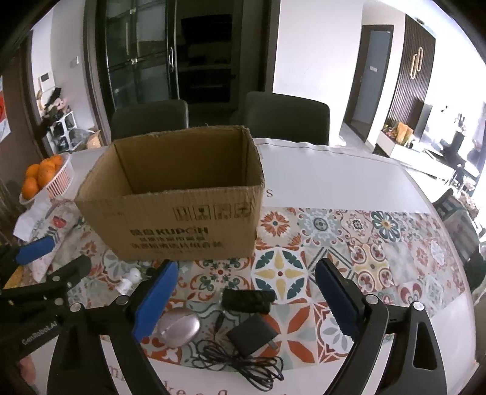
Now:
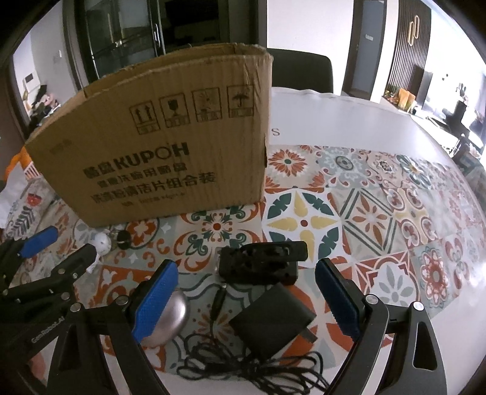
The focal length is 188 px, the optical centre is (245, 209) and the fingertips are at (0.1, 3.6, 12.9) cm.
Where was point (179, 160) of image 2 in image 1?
[201, 235]
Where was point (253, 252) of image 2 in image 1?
[243, 294]
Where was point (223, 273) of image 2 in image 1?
[224, 305]
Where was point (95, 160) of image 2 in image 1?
[141, 227]
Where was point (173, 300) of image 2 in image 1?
[189, 318]
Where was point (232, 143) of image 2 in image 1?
[235, 229]
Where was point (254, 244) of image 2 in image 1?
[244, 290]
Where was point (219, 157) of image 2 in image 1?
[226, 236]
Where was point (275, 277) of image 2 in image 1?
[256, 308]
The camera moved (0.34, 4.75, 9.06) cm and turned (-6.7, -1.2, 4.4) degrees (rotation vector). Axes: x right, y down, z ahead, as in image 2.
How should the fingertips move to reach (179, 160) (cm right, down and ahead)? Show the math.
Match in image 1: (201, 235)
Lens distortion: too large to triangulate
Depth by eye ≈ 13.7 cm
Right of the camera ≈ -5.2 cm
Down from the camera ≈ -3.8 cm
Offset = (right, down, depth) − fingertips = (-5.2, -3.8, 13.7) − (0.1, 3.6, 12.9) = (-5.3, -7.4, 0.8) cm
Between the fingers? no
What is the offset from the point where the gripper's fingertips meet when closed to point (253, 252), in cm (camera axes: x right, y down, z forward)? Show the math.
Match in image 1: (243, 294)
Lens distortion: too large to triangulate
Depth by eye ≈ 13.5 cm
Right of the camera = (x − centre x) × depth / focal length = (253 − 245) × 13.5 / 188 = 0.6 cm
Down from the camera = (y − centre y) × depth / focal length = (252 − 209) × 13.5 / 188 = 3.1 cm
Offset = (right, down, depth) − fingertips = (0.6, 3.1, 13.5) − (0.1, 3.6, 12.9) = (0.5, -0.5, 0.6) cm
Between the fingers? maybe
